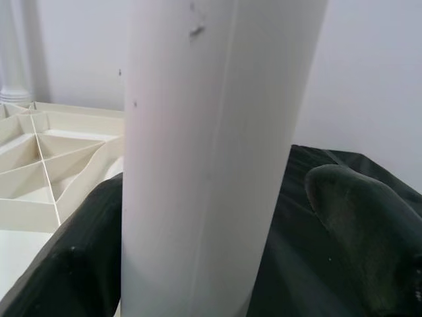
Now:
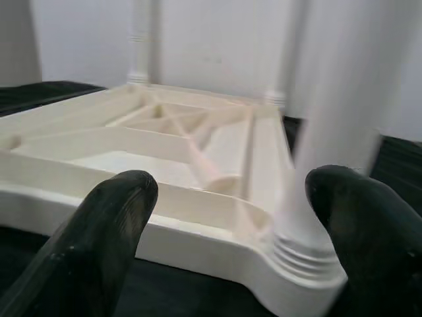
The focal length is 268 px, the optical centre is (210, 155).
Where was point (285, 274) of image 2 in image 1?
out of view
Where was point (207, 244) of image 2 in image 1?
out of view
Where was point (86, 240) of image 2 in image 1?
on the gripper
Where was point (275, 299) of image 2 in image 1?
out of view
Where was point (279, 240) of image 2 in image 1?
out of view
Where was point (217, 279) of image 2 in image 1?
out of view
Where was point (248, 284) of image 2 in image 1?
out of view
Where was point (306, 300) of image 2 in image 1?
out of view
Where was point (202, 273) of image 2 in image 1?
out of view
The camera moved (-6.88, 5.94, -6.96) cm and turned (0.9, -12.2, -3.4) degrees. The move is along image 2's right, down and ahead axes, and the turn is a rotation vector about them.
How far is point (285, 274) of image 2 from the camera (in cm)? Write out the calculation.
Match in image 1: out of view, so can't triangulate
Estimated depth ~ 15.1 cm
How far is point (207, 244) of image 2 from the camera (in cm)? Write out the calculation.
Match in image 1: out of view, so can't triangulate
Estimated depth ~ 18.1 cm
